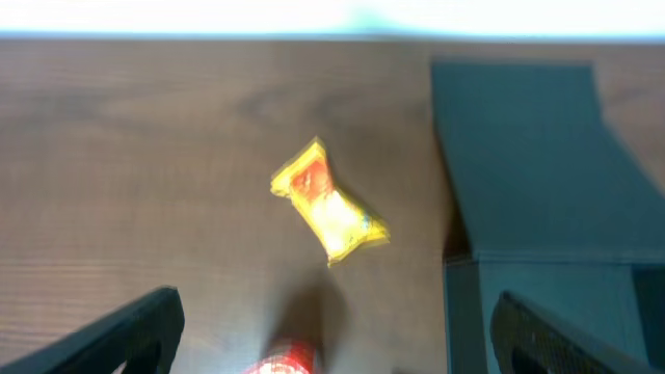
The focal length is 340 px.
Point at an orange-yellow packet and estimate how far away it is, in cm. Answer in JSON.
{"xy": [345, 226], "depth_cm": 32.9}
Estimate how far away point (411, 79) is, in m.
0.403
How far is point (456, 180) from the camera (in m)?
0.325
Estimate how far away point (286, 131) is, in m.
0.384
